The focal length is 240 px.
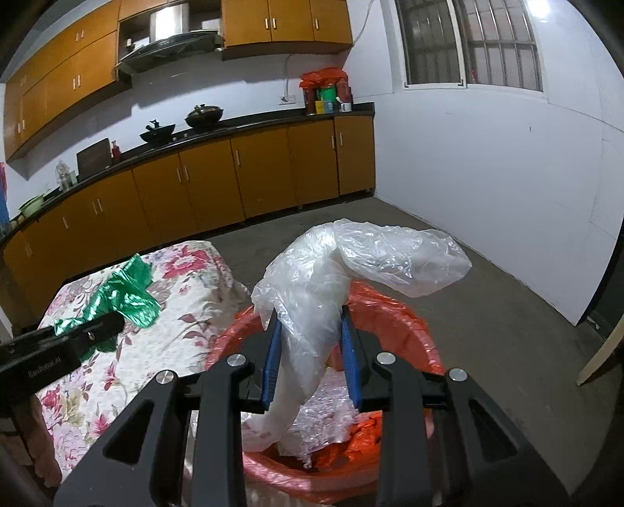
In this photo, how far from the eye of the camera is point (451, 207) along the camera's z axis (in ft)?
4.37

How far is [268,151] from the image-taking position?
1.60 meters

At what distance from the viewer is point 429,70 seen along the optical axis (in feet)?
4.00

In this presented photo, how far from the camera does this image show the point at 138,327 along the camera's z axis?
0.31 m

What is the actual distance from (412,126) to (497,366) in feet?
4.97

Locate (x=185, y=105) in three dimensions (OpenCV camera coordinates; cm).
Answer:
(-110.5, -129.9, 160.6)

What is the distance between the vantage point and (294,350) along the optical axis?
100 mm

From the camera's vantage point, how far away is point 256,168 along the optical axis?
1.63 m

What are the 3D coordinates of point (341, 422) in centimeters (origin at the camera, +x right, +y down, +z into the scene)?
(4.3, 24.0, 27.8)

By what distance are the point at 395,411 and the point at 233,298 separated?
1.670ft

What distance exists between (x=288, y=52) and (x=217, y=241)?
1838 mm

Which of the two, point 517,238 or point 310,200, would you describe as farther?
point 310,200

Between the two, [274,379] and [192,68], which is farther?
[192,68]

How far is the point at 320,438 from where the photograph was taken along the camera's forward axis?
10.38 inches

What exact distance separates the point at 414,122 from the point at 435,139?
0.714 ft

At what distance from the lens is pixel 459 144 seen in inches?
43.31

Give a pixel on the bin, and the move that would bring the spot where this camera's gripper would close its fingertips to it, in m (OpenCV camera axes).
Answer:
(390,312), offset (0.106, 0.043, 0.179)

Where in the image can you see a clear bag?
(323, 296)

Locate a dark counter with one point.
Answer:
(254, 121)

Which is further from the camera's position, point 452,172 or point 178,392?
point 452,172
